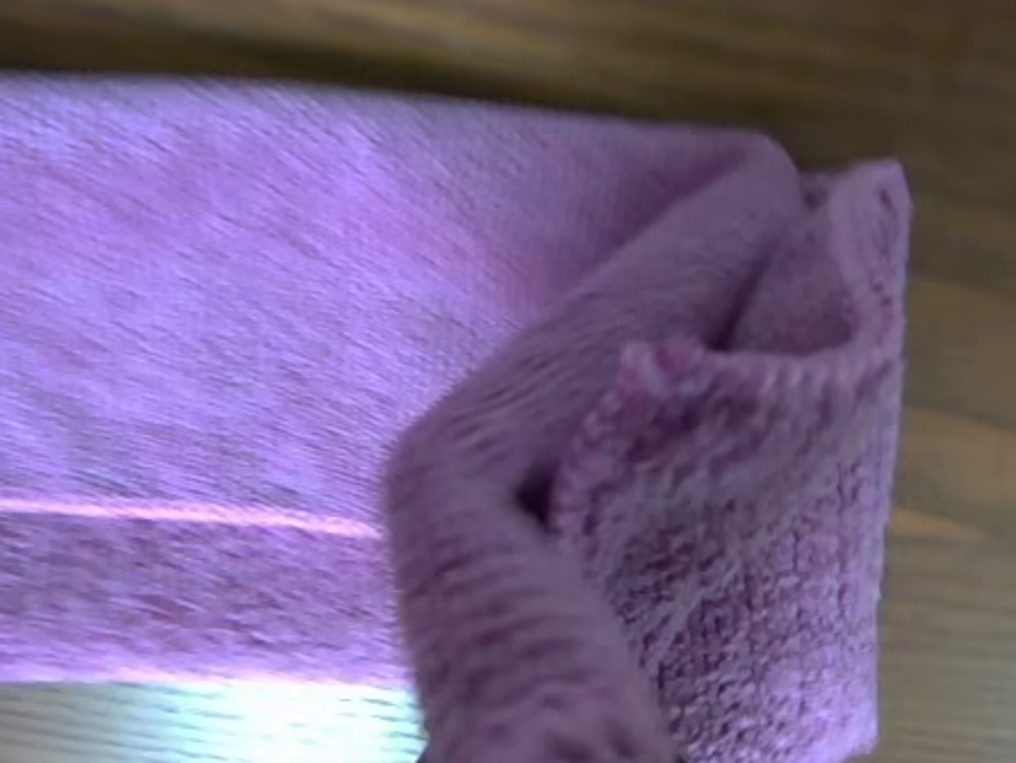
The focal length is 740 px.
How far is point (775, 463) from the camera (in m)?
0.093
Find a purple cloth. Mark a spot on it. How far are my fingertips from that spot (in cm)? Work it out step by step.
Where the fingertips would meet: at (536, 666), depth ≈ 9.5 cm
Purple cloth: at (183, 283), depth ≈ 13.1 cm
Ahead = object depth − fingertip depth = 13.1 − 9.5 = 3.6 cm
Right of the fingertips ≈ -6.3 cm
Down from the fingertips ≈ -5.5 cm
Total distance = √(ahead² + right² + down²) = √(3.6² + (-6.3)² + (-5.5)²) = 9.1 cm
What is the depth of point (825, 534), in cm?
10.4
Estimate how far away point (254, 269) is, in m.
0.130
